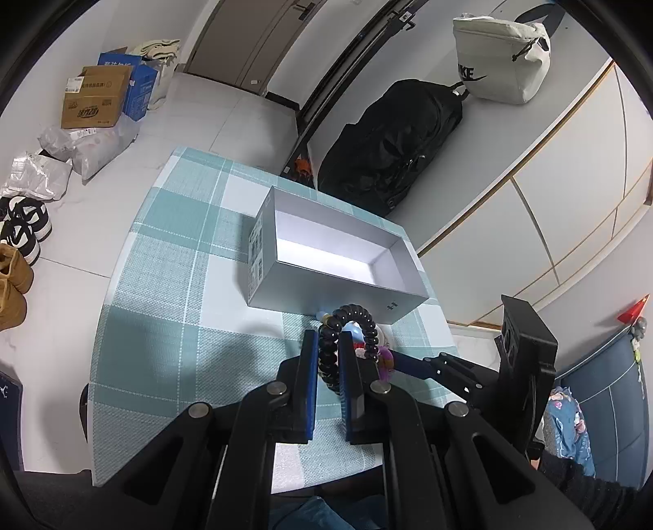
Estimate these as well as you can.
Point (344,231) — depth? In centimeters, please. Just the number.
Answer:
29.4
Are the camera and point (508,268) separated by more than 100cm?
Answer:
no
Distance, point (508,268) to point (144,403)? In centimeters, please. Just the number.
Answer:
98.2
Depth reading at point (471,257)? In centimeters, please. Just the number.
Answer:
62.8
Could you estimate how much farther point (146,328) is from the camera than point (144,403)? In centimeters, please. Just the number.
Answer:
2.9
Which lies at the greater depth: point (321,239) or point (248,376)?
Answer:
point (321,239)
